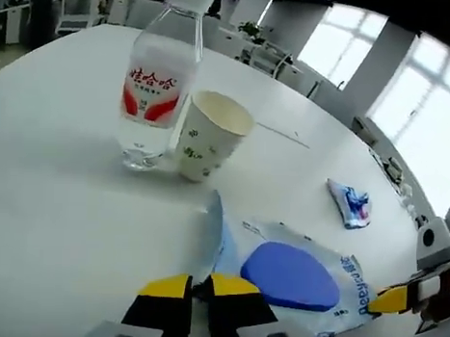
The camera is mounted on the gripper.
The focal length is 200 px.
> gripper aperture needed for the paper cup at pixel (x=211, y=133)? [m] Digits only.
0.053
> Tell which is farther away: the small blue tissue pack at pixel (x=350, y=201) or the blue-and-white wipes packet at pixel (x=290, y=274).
small blue tissue pack
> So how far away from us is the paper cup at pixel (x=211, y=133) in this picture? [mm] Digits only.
166
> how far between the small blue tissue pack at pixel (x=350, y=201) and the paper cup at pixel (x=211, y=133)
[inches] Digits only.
12.5
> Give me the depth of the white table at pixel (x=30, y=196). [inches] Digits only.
5.3
